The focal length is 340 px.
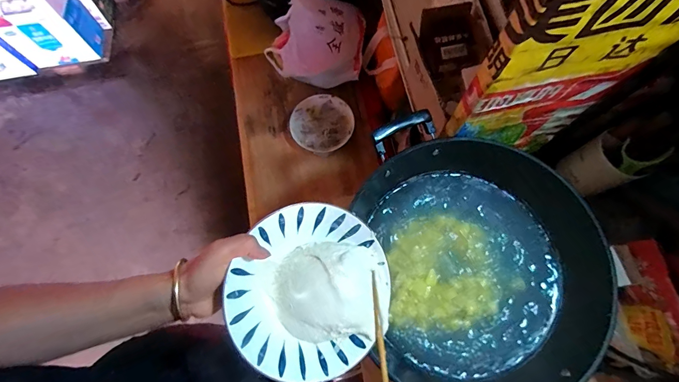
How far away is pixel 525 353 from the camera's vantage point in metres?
0.508

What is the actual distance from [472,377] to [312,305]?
0.906 ft

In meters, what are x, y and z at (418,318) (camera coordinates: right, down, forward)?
(0.121, 0.196, 0.527)

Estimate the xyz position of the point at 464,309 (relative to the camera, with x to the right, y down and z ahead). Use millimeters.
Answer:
(194, 184, 530)

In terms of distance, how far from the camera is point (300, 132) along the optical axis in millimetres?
977

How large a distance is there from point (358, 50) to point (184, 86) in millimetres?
1232

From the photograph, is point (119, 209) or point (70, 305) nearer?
point (70, 305)

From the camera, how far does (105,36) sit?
1.887 meters

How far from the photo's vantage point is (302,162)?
1.002 m

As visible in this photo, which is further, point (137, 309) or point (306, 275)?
point (306, 275)

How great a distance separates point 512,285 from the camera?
538 mm

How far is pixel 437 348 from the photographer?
509 mm

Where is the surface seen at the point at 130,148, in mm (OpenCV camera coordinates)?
(-1013, -209, 1673)

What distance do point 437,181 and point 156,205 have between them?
142.8 centimetres

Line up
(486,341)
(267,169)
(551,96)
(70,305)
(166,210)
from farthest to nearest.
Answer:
(166,210) → (267,169) → (486,341) → (551,96) → (70,305)

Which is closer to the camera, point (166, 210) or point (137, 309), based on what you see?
point (137, 309)

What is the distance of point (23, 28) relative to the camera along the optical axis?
5.177 feet

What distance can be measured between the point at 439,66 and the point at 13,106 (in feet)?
7.452

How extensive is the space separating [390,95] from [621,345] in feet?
2.390

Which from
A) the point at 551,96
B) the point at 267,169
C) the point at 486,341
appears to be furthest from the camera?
the point at 267,169

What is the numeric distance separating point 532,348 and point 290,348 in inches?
14.52

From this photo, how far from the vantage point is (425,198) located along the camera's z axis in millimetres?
583

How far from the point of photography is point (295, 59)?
0.944 m
